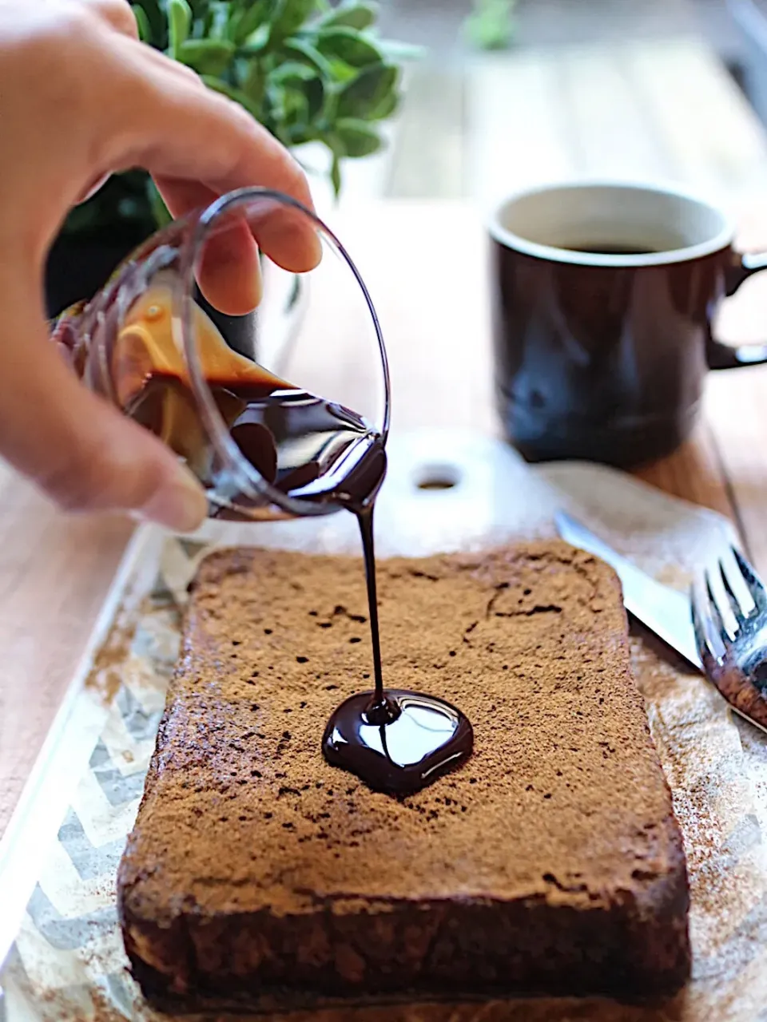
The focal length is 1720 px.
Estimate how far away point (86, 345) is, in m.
0.43
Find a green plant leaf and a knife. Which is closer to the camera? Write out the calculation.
Green plant leaf: at (347, 47), depth: about 65.8 cm
Knife: at (641, 591), depth: about 56.0 cm
Comparison: 56.0 < 65.8
Closer: knife
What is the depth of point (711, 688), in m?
0.53
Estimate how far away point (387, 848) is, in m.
0.45
